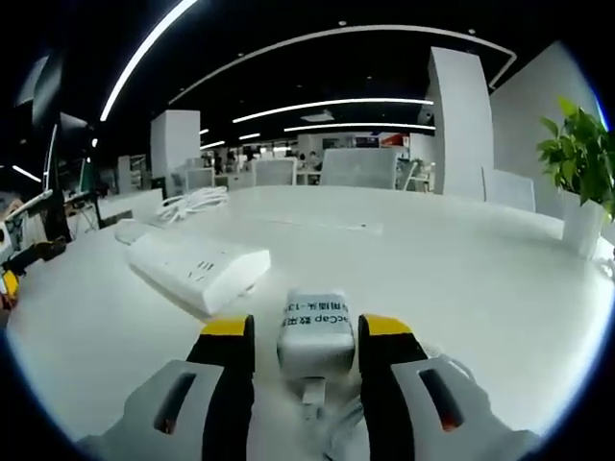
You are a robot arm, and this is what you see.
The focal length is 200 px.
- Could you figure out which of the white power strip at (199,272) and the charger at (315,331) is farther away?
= white power strip
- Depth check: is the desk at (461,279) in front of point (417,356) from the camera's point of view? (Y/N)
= N.
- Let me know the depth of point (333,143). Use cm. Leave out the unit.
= 460.3
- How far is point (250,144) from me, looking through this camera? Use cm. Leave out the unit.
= 488.9
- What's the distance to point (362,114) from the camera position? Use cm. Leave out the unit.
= 419.4
